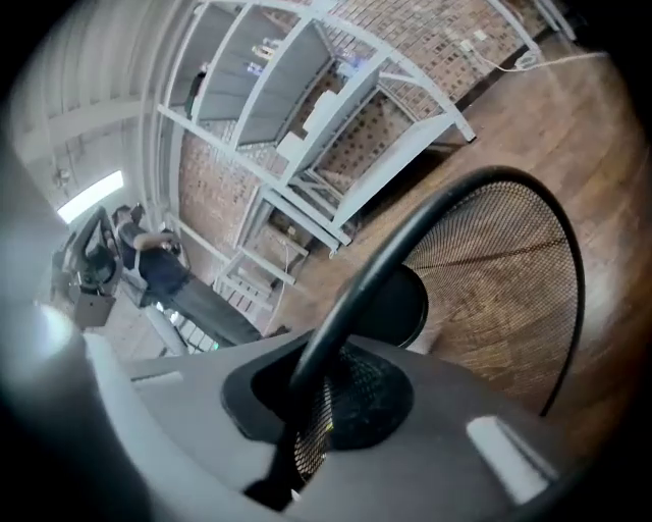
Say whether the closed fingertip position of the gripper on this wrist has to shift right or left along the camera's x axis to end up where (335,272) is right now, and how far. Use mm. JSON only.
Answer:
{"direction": "right", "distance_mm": 70}

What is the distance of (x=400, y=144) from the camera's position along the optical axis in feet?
2.583

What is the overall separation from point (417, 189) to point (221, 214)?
233.4cm

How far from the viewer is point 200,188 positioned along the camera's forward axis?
168.8 cm

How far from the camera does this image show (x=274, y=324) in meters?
1.305

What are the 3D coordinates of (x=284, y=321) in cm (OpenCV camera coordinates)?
(-31.7, 50.5, 113.3)

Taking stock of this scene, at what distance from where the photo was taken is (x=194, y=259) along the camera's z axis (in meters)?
2.954

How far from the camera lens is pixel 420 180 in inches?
27.91

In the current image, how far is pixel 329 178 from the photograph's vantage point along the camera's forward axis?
4.388ft

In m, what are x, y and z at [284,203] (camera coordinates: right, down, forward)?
(-0.284, -0.376, 1.026)

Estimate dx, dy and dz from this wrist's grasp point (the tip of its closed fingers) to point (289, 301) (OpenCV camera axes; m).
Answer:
(-0.321, 0.355, 1.268)

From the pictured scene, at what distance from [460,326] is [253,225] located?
142.0cm

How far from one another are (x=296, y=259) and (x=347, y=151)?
58.05 inches

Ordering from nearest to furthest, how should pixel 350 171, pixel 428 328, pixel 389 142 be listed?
pixel 428 328 < pixel 389 142 < pixel 350 171

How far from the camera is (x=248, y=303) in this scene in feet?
7.962

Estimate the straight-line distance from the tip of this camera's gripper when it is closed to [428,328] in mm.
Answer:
333

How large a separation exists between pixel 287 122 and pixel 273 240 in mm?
1398

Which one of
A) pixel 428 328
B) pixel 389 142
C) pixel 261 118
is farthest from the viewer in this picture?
pixel 389 142

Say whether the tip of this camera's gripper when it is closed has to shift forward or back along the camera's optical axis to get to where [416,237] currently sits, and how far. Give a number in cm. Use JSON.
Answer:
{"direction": "back", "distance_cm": 4.4}

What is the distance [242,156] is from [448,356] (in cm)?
125.5

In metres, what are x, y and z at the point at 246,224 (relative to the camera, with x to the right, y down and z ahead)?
(-0.674, -0.275, 1.212)

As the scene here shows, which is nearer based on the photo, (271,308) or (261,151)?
(261,151)

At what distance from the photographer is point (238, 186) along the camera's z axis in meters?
1.580

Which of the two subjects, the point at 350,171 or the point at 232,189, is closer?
the point at 350,171

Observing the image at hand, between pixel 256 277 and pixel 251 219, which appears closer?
pixel 251 219

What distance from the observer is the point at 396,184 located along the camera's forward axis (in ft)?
3.097

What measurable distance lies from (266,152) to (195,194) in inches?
55.69
